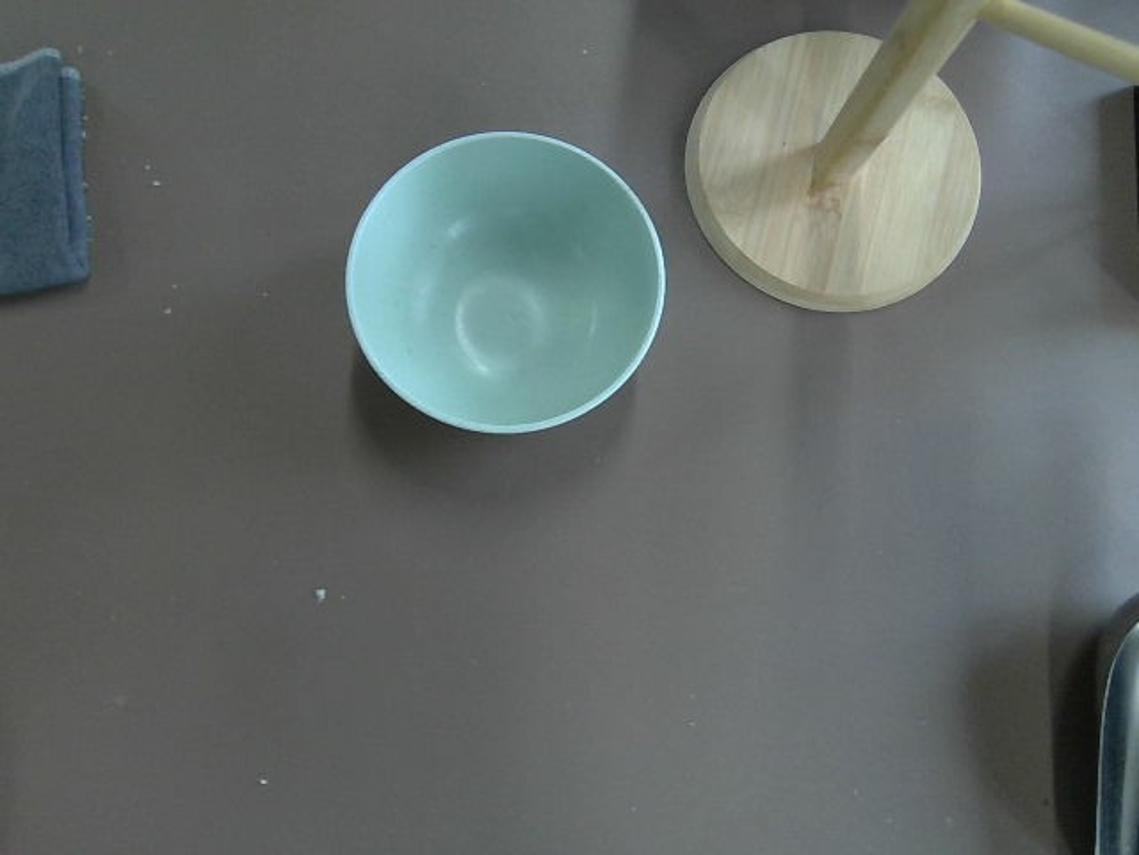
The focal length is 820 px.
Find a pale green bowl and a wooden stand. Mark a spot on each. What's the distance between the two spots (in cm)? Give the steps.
Pale green bowl: at (508, 259), depth ≈ 39.2 cm
Wooden stand: at (832, 161), depth ≈ 39.3 cm
Gap across the image ≈ 16.1 cm
Depth gap = 39.3 − 39.2 = 0.1 cm
Straight-line distance = √(gap across the image² + depth gap²) = √(16.1² + 0.1²) = 16.1 cm
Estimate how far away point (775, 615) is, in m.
0.38
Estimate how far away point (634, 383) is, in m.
0.40
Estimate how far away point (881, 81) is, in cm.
33.3
